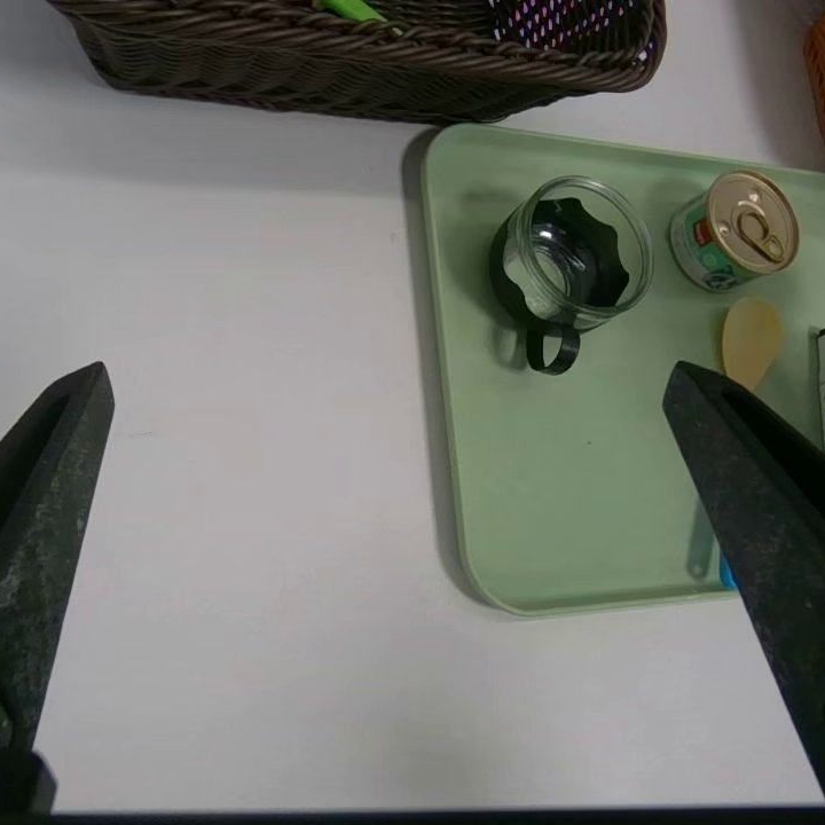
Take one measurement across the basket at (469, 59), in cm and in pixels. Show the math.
True size ≈ 26.5 cm
Edge pixels: (93, 61), (658, 61)
Size in the image = 658 - 93 = 565 px
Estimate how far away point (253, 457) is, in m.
0.346
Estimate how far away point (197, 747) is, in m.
0.311
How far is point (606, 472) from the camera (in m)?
0.398
